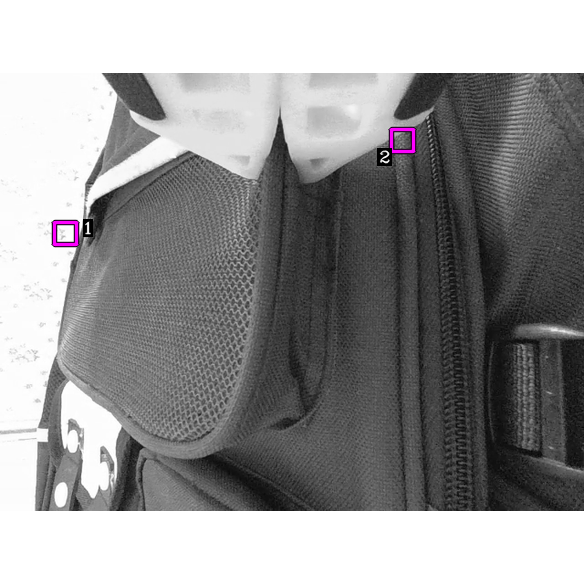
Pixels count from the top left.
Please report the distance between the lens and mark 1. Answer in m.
Around 0.653 m
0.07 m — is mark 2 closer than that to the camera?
No
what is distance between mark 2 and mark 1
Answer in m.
Around 0.709 m
